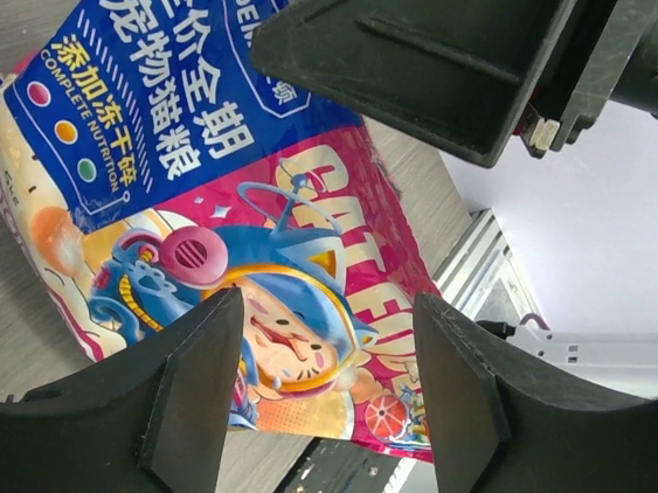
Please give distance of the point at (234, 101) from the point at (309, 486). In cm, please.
41.8 centimetres or so.

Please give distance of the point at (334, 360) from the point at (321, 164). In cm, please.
9.9 centimetres or so.

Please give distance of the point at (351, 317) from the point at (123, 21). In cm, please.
16.3 centimetres or so.

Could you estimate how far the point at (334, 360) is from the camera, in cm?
25.1 centimetres.

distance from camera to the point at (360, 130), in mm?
187 millimetres from the camera.

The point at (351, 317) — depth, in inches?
The depth is 9.2 inches.

